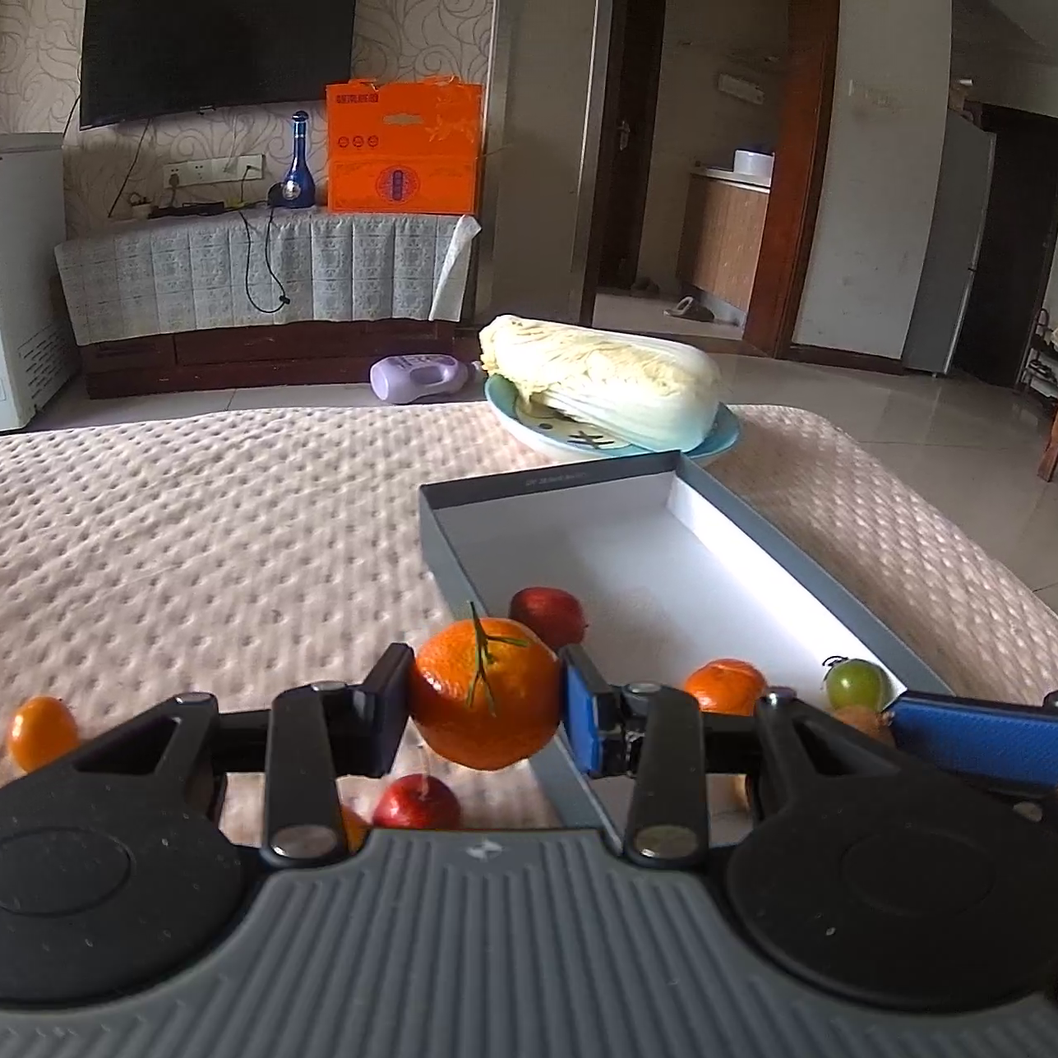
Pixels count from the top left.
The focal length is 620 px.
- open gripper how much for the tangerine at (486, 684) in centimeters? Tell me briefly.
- Looks like 3.5 cm.
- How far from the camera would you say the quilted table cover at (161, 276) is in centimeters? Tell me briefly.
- Roughly 147.2 cm.
